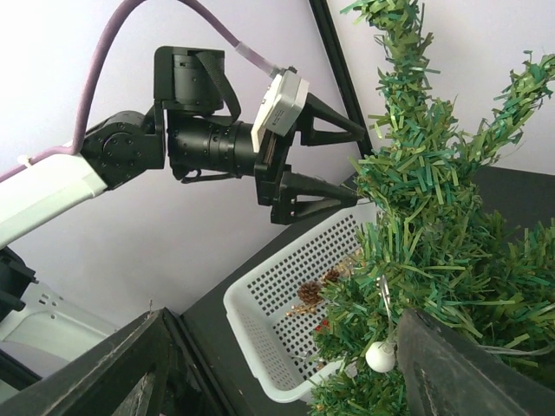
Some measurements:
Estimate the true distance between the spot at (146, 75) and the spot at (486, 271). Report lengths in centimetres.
Roughly 67.7 cm.

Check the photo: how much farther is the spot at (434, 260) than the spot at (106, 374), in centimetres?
Roughly 11.5 cm.

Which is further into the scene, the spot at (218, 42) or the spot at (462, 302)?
The spot at (218, 42).

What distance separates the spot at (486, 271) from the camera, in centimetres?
Roughly 21.0 cm.

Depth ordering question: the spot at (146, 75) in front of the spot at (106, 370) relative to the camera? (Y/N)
N.

